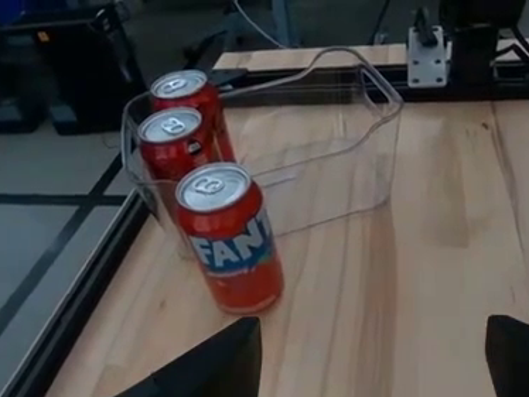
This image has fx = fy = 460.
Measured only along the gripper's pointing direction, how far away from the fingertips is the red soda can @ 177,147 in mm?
To be level with the red soda can @ 177,147, the gripper must still advance 290 mm.
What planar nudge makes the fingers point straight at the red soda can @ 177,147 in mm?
The gripper is lined up with the red soda can @ 177,147 once it moves 135 mm to the left and 13 mm up.
